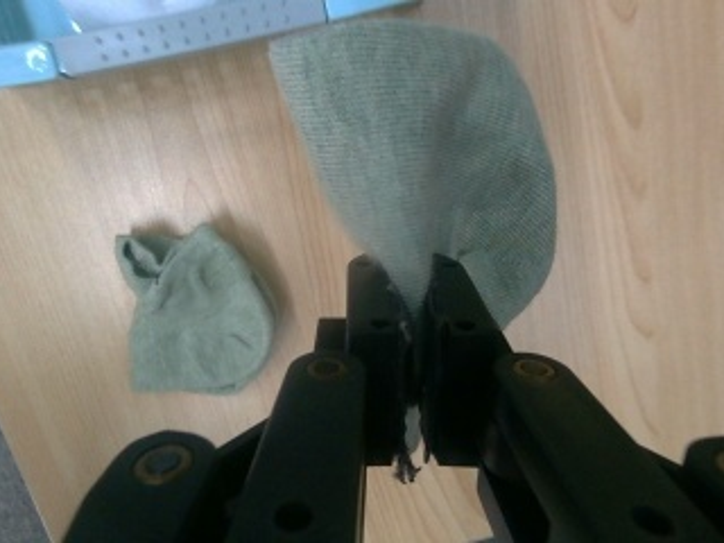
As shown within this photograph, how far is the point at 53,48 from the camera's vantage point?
136 mm

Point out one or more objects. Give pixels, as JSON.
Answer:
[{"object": "sock", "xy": [433, 145]}]

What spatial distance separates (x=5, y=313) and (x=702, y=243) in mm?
366

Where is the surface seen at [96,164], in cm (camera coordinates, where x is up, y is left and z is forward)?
(4.9, 12.1, 22.1)

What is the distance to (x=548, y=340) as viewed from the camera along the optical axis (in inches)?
10.94

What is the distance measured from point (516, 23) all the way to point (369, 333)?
21.3 centimetres

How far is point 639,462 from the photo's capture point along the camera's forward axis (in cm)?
5.4

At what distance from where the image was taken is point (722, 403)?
30.7cm

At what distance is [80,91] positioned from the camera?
0.698 feet

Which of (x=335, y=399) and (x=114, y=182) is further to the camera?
(x=114, y=182)

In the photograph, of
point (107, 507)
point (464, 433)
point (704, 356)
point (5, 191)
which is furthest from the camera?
point (704, 356)

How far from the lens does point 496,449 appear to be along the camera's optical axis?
73 mm

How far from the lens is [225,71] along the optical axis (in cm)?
21.9

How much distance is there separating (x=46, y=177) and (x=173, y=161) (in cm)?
5.7

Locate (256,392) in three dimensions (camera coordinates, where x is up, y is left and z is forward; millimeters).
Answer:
(-64, 56, 260)

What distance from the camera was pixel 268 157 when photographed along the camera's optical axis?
23.1cm

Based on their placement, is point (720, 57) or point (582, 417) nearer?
point (582, 417)

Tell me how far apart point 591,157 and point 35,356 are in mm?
298
